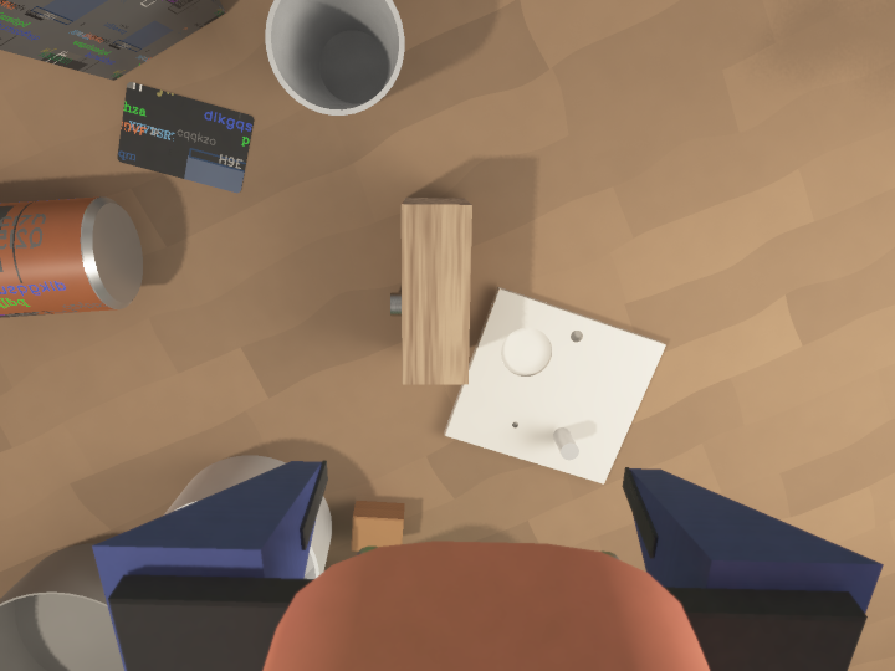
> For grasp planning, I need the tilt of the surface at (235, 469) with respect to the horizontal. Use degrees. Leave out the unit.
89
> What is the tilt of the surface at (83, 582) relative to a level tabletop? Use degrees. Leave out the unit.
89
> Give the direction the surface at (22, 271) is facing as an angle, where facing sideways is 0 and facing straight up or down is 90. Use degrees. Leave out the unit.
85
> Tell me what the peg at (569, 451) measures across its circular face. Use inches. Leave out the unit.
0.5
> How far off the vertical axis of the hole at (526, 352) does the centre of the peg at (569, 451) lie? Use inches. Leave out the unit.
2.9
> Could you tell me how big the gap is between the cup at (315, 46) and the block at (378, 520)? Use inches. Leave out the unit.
11.6
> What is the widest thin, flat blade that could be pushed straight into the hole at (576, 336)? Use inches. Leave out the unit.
0.4
